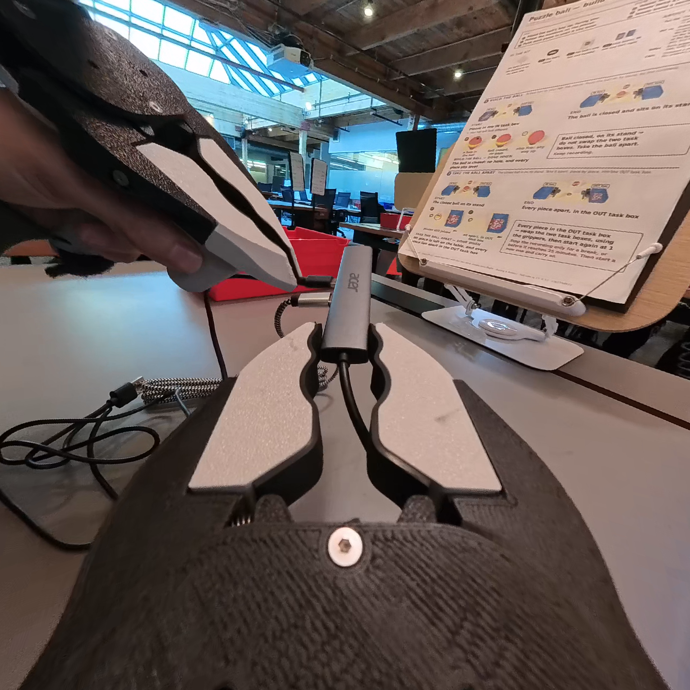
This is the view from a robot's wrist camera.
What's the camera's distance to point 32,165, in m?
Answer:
About 0.123m.
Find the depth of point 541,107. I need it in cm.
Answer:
About 39.8cm.
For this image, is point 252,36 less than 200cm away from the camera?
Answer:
No.
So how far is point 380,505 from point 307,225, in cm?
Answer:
About 388.6cm.
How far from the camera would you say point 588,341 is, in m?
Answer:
About 1.797m.
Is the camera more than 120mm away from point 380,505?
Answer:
Yes.
